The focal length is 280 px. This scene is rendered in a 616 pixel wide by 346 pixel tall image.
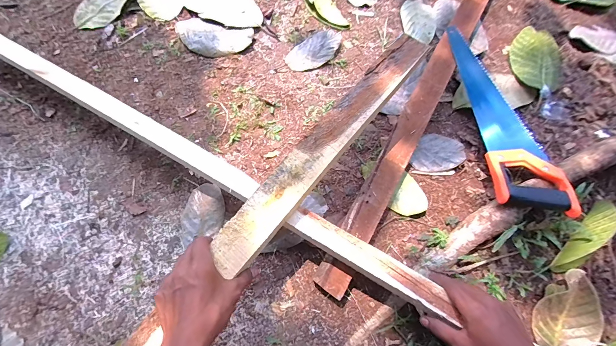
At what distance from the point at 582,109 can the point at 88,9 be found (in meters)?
1.26

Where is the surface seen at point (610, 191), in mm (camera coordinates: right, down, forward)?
(692, 42, 639)

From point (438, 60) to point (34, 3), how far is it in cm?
107.0

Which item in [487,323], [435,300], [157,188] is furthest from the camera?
[157,188]

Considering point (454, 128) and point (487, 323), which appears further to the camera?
point (454, 128)

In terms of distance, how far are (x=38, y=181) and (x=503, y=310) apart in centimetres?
84.8

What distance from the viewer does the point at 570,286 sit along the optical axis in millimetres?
512

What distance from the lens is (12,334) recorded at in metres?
0.46

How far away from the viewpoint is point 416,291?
1.332 feet

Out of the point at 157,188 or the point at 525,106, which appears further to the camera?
the point at 525,106

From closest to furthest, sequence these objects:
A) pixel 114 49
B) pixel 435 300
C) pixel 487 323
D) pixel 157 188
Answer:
pixel 487 323
pixel 435 300
pixel 157 188
pixel 114 49

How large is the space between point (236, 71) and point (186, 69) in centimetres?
12.2

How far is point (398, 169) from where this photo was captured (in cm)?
53.8

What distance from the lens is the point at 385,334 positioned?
46.7 centimetres

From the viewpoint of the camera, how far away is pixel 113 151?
0.59 meters

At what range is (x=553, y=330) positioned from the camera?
0.51 m

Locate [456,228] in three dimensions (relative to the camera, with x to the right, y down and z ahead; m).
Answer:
(0.273, 0.102, 0.516)

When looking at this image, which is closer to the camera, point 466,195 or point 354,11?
point 466,195

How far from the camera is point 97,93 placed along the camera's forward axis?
53.6cm

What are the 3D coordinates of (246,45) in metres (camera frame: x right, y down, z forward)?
(-0.152, -0.313, 0.687)

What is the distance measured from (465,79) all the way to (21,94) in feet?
3.29

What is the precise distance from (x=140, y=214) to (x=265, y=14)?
22.59 inches

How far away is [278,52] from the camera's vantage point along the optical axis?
2.284 feet
